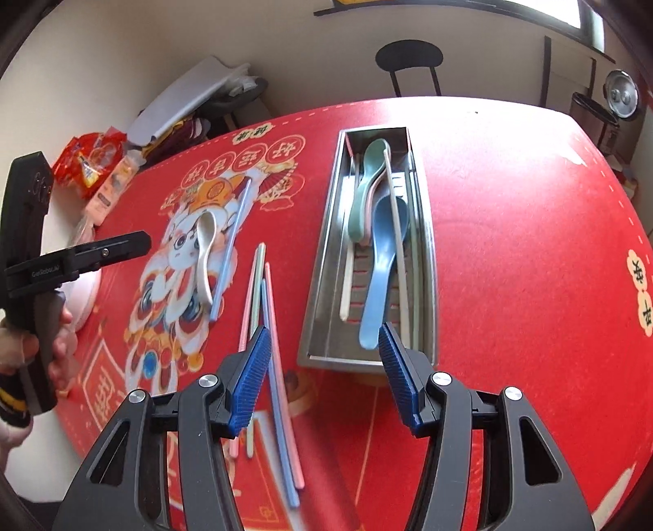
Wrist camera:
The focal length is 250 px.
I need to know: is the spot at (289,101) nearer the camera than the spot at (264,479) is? no
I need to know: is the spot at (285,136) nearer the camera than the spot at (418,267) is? no
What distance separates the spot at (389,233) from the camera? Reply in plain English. From the lens, the spot at (389,233) is about 230 mm away.
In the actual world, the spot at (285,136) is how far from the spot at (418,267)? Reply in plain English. The segment joining the spot at (285,136) and the spot at (418,267) has a length of 346 mm.
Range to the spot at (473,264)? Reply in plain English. Judging by eye, the spot at (473,264) is 204 mm from the camera.
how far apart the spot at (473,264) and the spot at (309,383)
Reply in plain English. The Euclidean distance from the spot at (473,264) to the spot at (309,383) measures 182 mm.
